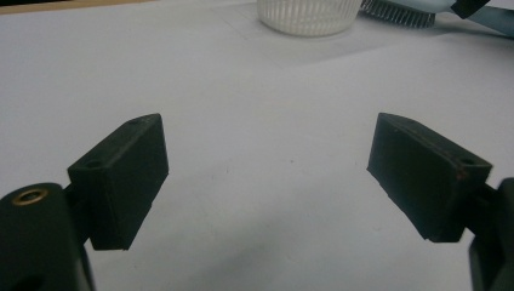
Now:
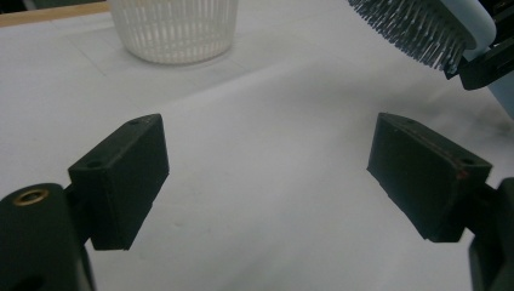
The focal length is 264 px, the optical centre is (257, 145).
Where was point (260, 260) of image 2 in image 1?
hidden
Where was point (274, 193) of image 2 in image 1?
hidden
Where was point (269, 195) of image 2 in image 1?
hidden
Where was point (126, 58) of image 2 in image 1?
[260, 28]
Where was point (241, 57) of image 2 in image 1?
[360, 36]
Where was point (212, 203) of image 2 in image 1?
[353, 143]
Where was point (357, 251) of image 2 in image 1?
hidden
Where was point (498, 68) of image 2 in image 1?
out of view
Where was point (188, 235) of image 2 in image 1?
[337, 162]
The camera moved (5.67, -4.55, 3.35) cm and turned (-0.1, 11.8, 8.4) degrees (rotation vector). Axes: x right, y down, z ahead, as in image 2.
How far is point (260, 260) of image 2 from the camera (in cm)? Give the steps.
Same point in image 1: hidden, so can't triangulate
Depth by eye ≈ 14.4 cm
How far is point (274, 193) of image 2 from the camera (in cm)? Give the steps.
Same point in image 1: hidden, so can't triangulate
Depth by eye ≈ 17.7 cm
